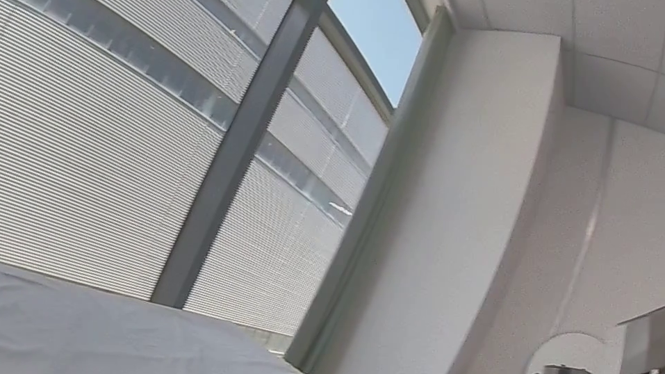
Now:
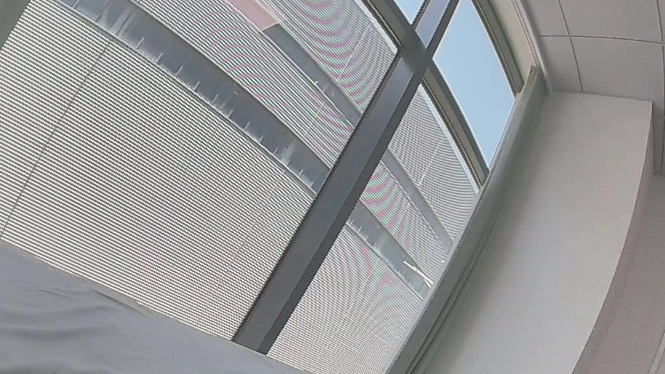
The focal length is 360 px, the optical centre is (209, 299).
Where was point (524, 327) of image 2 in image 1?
[438, 256]
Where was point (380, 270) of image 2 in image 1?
[290, 214]
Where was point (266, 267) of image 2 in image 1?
[174, 224]
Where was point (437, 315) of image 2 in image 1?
[352, 251]
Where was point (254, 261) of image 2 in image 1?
[161, 218]
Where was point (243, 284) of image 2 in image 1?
[153, 243]
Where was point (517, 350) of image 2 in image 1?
[432, 277]
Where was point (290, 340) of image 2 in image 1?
[209, 281]
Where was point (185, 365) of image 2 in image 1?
[88, 329]
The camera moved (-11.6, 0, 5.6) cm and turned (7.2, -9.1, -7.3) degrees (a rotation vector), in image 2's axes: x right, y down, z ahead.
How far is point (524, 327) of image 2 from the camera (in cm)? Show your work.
Same point in image 1: (438, 256)
Lens distortion: too large to triangulate
Depth by eye ≈ 154.5 cm
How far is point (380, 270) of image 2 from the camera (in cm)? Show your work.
Same point in image 1: (290, 214)
Lens distortion: too large to triangulate
Depth by eye ≈ 167.8 cm
